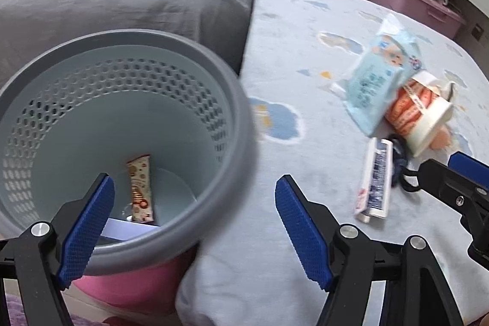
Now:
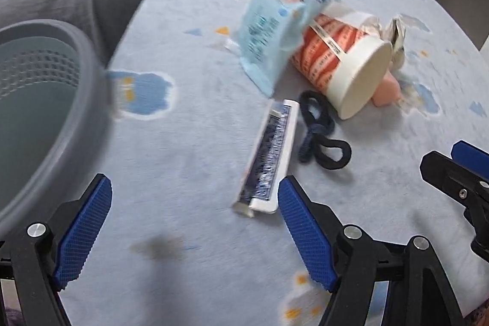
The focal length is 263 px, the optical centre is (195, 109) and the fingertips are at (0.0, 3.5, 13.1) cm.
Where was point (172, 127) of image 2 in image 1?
[306, 152]
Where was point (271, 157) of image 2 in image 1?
[379, 180]
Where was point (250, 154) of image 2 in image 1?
[363, 178]
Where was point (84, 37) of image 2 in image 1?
[221, 60]
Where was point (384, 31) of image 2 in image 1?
[443, 91]
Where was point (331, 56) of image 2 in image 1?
[416, 110]
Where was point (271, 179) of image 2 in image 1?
[381, 195]
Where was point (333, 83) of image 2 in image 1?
[415, 130]
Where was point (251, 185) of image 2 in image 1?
[369, 199]
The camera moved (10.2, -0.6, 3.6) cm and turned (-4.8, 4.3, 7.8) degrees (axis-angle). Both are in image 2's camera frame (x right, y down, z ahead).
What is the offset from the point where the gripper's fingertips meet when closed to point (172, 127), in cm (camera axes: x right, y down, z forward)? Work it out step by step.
Match in image 1: (306, 152)
Lens distortion: too large to triangulate
Depth ~ 18.9 cm
Right of the camera = (x - centre x) * depth / focal length = (172 - 195) * 18.9 / 263 = -1.7 cm
Down from the camera = (y - centre y) * depth / focal length = (127 - 109) * 18.9 / 263 = 1.3 cm
Offset = (right, down, depth) - fingertips = (-1.7, 1.3, 18.9) - (0.0, 3.5, 13.1) = (-1.7, -2.2, 5.8) cm
Between the fingers? no
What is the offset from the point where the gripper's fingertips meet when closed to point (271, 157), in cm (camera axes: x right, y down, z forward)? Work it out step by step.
Match in image 1: (379, 180)
Lens distortion: too large to triangulate
Depth ~ 15.7 cm
Right of the camera ~ 4.7 cm
Down from the camera ~ 3.0 cm
Offset = (right, down, depth) - fingertips = (4.7, 3.0, 15.7) - (0.0, 3.5, 13.1) = (4.7, -0.5, 2.6) cm
Between the fingers? no
